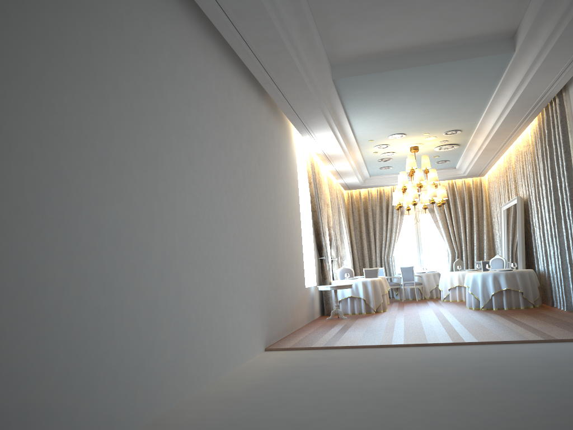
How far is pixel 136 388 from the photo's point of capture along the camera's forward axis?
3.92 m

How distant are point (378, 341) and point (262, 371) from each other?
88.0 inches

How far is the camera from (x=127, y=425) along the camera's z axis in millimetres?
3759

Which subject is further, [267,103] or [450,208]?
[450,208]

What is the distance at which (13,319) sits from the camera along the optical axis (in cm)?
277

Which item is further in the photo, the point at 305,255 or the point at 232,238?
the point at 305,255

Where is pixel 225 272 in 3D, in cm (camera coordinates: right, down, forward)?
(-75, 71, 612)

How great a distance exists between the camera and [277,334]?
26.9ft

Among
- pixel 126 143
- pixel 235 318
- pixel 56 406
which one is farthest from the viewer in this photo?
pixel 235 318

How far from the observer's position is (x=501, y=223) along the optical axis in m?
14.3

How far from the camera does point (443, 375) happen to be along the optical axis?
5.04 m

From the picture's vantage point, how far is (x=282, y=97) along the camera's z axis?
8424 mm

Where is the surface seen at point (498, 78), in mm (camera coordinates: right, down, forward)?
(3793, -2450, 8888)

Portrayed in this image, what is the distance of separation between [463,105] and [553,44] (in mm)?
3260

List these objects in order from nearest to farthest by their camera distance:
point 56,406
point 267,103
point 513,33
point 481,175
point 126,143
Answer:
point 56,406 → point 126,143 → point 513,33 → point 267,103 → point 481,175

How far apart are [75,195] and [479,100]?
8825mm

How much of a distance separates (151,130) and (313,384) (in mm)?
2942

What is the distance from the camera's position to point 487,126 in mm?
11678

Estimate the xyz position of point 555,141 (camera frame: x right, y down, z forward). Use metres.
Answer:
(5.33, -1.46, 9.82)

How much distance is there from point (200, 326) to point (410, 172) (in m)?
9.27

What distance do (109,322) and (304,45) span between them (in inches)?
190

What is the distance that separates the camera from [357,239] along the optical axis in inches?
733

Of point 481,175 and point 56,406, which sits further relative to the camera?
point 481,175
